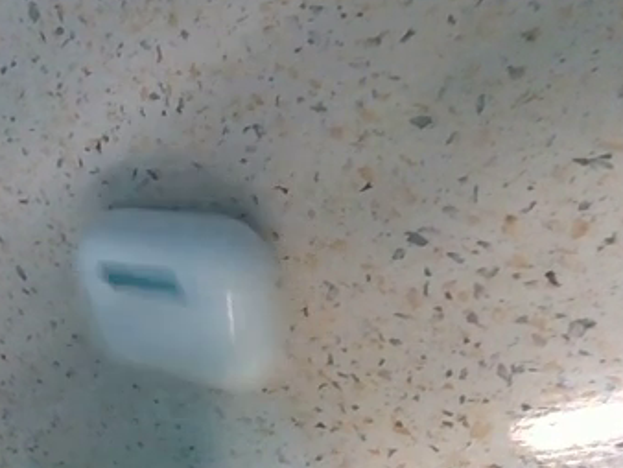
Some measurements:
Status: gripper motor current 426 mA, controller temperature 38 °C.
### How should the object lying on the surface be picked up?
Gently, gripping it by opposite sides.

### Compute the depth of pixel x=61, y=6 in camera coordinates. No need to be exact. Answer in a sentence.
Pixel x=61, y=6 sits 0.18 metres from the camera.

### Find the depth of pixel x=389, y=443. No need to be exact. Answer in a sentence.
The z-distance from the camera to pixel x=389, y=443 is 0.19 metres.

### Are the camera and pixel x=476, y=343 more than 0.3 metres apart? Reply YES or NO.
NO

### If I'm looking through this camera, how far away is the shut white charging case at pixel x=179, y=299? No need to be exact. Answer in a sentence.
The photo places the shut white charging case at pixel x=179, y=299 at a depth of 0.20 metres.

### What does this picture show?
A blurry, smooth white item with rounded corners and a blue-green slot-like mark sits on a pale speckled surface, with a bright glare at the lower right.

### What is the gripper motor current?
426 mA

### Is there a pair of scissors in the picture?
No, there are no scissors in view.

